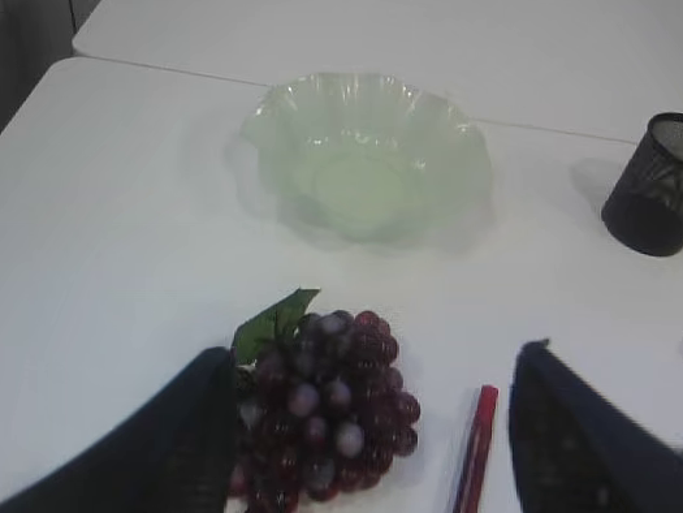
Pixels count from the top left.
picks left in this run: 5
Question: what is distance of the point at (9, 172) to the camera
Answer: 54.2 centimetres

Question: I want to know how far the point at (214, 11) is from the camera.
Answer: 76.9 centimetres

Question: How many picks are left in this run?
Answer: 5 picks

Question: quick q: the point at (489, 56) farther from cam than the grape at (323, 405)?
Answer: yes

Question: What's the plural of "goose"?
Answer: Geese

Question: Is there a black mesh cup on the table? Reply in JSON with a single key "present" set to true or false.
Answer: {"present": true}

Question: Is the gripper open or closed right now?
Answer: The gripper is open.

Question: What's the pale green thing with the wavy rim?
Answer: It's a bowl with a scalloped edge.

Question: Estimate how far from the lens the point at (163, 60) is.
Answer: 68.4 centimetres

